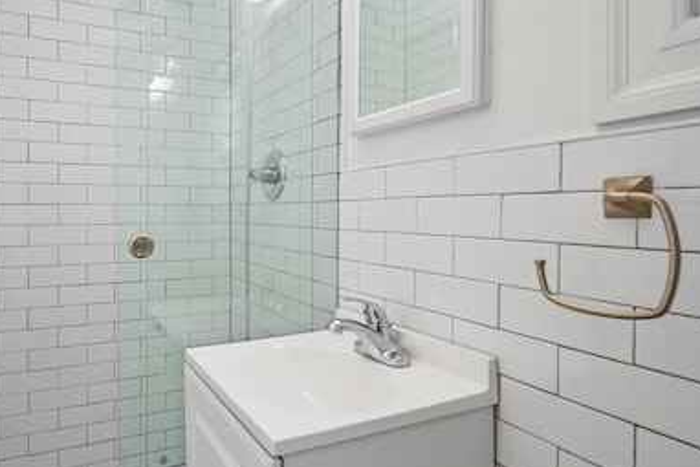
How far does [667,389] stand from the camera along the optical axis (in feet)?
2.52

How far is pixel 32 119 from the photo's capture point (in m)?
1.62

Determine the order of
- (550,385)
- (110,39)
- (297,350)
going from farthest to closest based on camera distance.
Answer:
(110,39)
(297,350)
(550,385)

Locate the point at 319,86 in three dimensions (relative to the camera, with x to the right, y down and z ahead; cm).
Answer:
(-12, -50, 148)

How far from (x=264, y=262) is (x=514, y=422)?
822mm

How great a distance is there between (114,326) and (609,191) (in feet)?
6.30

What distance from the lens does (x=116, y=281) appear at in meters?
1.86

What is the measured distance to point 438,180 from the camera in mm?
1101

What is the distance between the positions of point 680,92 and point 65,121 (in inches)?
79.1

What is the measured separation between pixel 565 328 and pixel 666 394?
0.51 feet

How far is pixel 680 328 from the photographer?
754 mm

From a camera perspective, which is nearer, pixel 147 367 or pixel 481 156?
pixel 481 156

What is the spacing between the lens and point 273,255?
1.46 m

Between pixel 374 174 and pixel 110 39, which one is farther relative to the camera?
pixel 110 39

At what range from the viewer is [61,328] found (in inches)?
68.5

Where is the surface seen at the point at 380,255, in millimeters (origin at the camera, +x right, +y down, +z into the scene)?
(65, 58, 1285)

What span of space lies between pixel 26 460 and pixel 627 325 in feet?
7.13

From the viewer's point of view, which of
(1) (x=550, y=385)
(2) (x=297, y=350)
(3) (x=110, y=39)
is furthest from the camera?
(3) (x=110, y=39)

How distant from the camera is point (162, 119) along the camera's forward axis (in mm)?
1231

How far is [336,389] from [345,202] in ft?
1.83

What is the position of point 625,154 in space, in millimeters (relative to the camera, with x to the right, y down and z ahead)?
(409, -127, 787)

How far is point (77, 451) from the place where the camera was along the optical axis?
70.6 inches

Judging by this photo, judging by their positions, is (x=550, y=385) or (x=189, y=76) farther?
(x=189, y=76)
